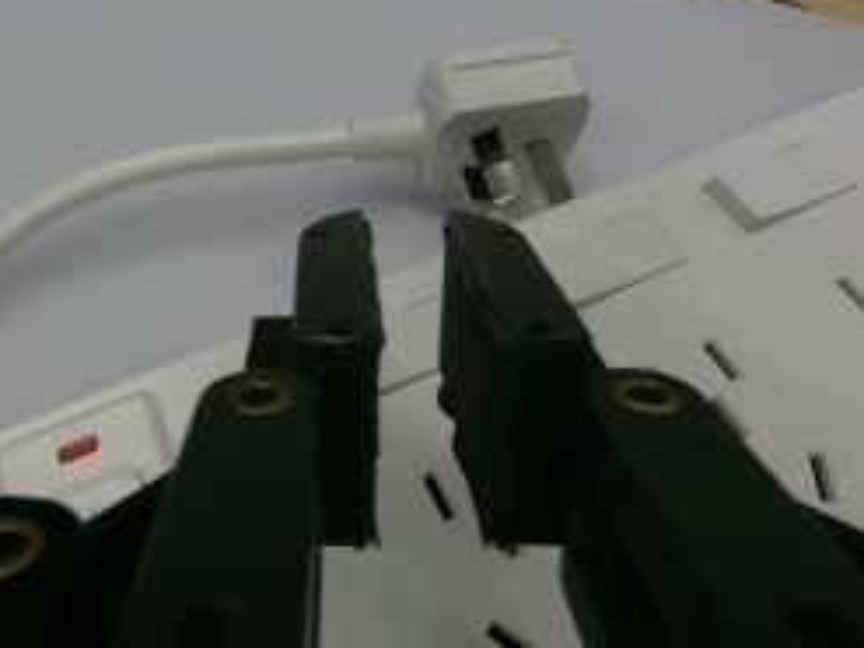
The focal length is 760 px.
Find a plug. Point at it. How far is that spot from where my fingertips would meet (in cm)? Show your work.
Where the fingertips would meet: at (397, 285), depth ≈ 11.2 cm
Plug: at (501, 110), depth ≈ 16.4 cm
Ahead = object depth − fingertip depth = 16.4 − 11.2 = 5.2 cm
Right of the fingertips ≈ 2.7 cm
Down from the fingertips ≈ -3.4 cm
Total distance = √(ahead² + right² + down²) = √(5.2² + 2.7² + (-3.4)²) = 6.8 cm
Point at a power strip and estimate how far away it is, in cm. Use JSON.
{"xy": [830, 271], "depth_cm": 14.4}
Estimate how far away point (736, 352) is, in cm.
13.5
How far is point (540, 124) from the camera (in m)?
0.170
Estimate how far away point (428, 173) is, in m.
0.181
